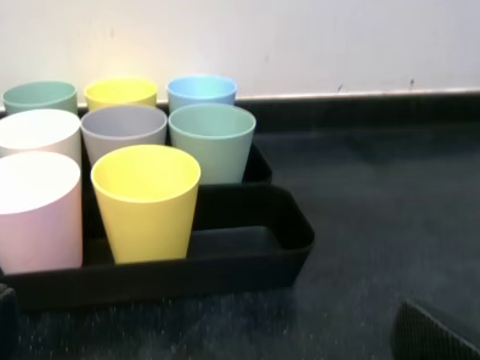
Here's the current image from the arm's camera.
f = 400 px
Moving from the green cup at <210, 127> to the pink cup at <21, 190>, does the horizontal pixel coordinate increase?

no

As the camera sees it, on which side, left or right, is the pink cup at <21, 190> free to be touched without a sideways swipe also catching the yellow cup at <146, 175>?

left

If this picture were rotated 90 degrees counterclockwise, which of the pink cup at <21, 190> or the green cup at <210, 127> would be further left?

the green cup

